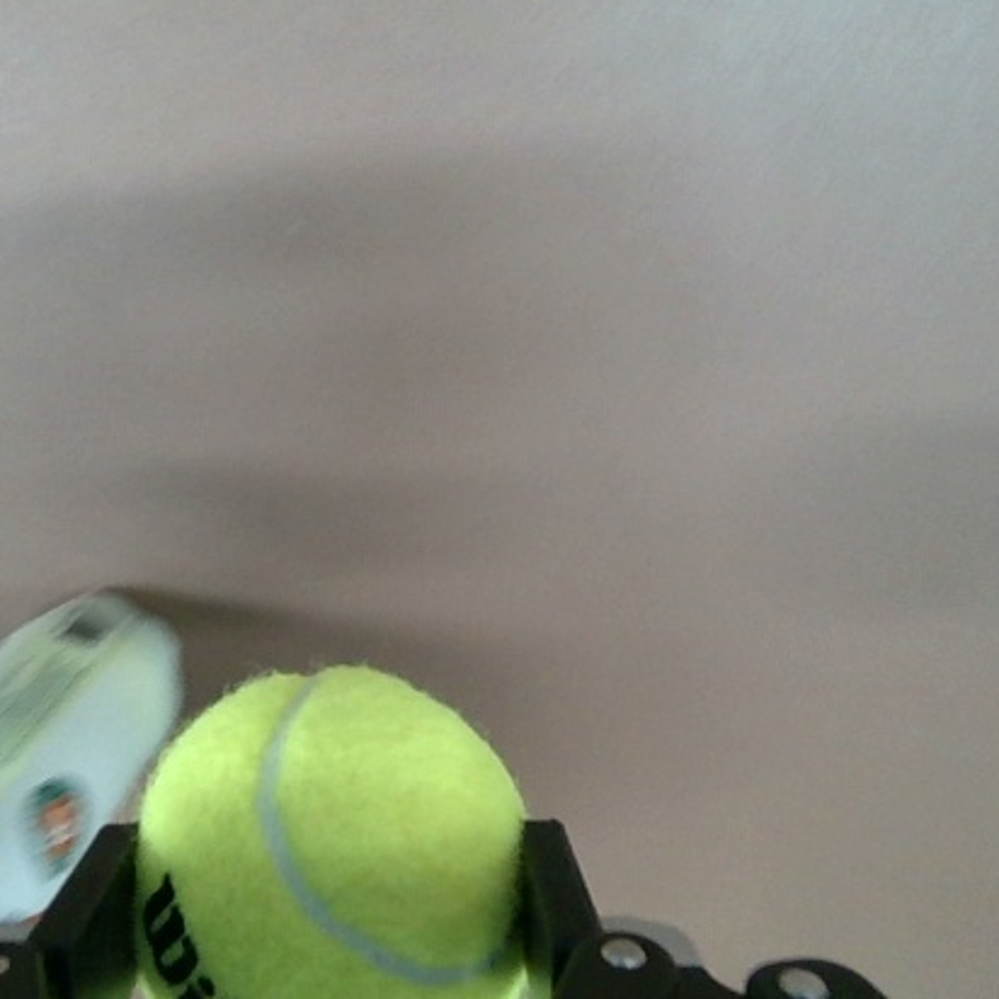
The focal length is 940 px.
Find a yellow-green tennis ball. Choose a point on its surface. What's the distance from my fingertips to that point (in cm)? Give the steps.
Where the fingertips would meet: at (331, 859), depth: about 16.4 cm
Yellow-green tennis ball: at (330, 828), depth: about 12.0 cm
Ahead = object depth - fingertip depth = 12.0 - 16.4 = -4.4 cm
Right of the fingertips: about 0.3 cm
Down from the fingertips: about -2.0 cm
Distance = sqrt(ahead^2 + right^2 + down^2) = sqrt((-4.4)^2 + 0.3^2 + (-2.0)^2) = 4.8 cm
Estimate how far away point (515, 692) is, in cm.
37.0
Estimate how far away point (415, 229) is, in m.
0.306
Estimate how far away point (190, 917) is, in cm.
12.2
